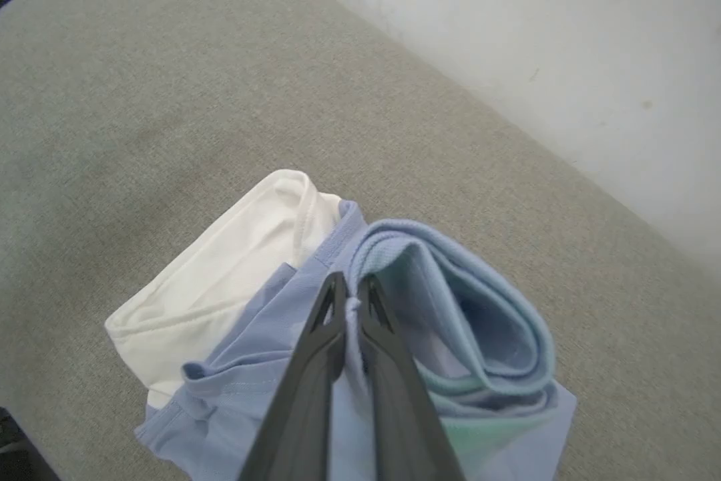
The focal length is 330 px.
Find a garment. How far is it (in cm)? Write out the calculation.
Pixel: (169, 325)
Edge pixels: (130, 367), (311, 183)
Apparent size = √((311 - 130)² + (367 - 183)²) = 258 px
True size ≈ 16.9 cm
Distance from the camera = focal length × true size / apparent size = 330 × 16.9 / 258 = 21.6 cm
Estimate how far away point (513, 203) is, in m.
0.309
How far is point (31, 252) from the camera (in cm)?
23.6
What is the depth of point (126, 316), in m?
0.208
